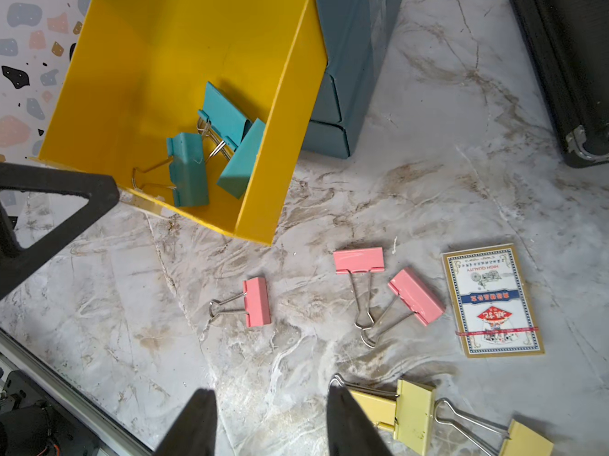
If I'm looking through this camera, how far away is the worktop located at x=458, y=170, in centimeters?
It's 34.1 centimeters away.
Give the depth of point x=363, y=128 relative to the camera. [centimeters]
That's 37.7 centimeters.
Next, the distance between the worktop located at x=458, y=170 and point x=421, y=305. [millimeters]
approx 138 millimeters
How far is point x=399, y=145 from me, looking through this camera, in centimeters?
Estimated at 36.2 centimeters.
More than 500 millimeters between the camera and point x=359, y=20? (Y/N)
N
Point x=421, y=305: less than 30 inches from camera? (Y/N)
Y
